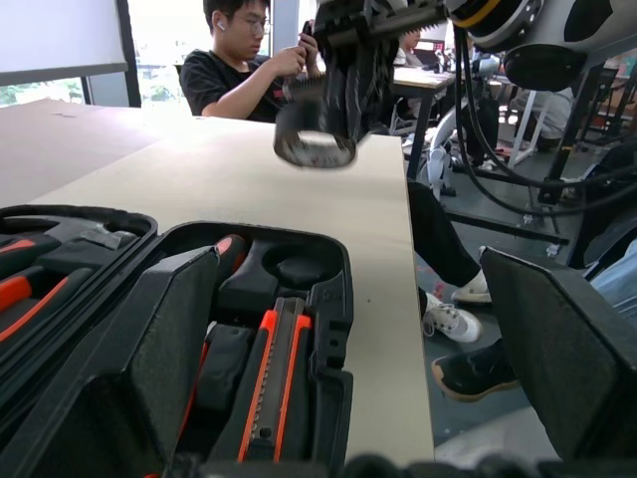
From where the picture was taken, the surface at x=386, y=321 is about twenty-seven centimetres away.
Measured point to point, the surface at x=465, y=360 and the person at x=243, y=59 are one hundred eight centimetres apart.
From where the picture was taken, the surface at x=541, y=279 is about eight centimetres away.
Between the person at x=243, y=59 and the surface at x=217, y=348, the more distant from the lens is the person at x=243, y=59.
In this image, the depth of the surface at x=314, y=346 is roughly twenty-one centimetres.
Looking through the camera, the surface at x=307, y=308 is about twenty-four centimetres away.
